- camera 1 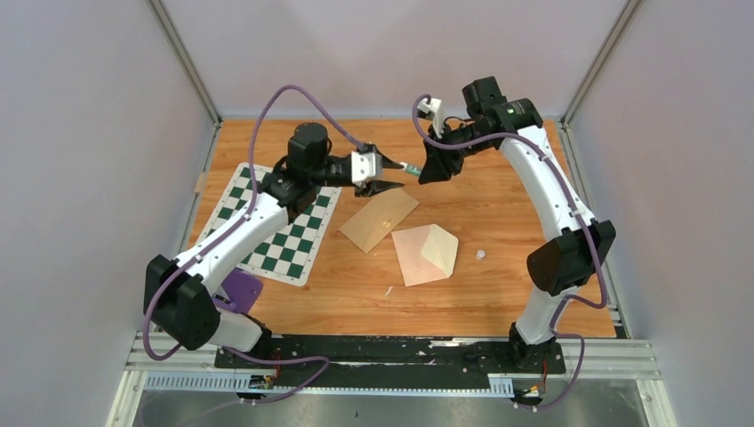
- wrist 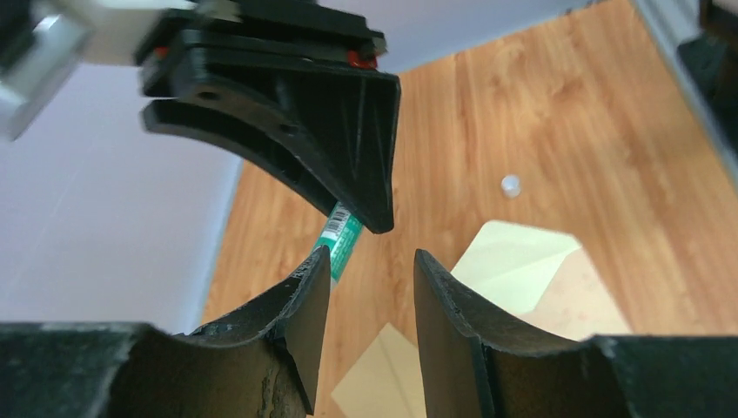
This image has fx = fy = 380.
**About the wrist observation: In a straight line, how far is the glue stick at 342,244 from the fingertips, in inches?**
1.6

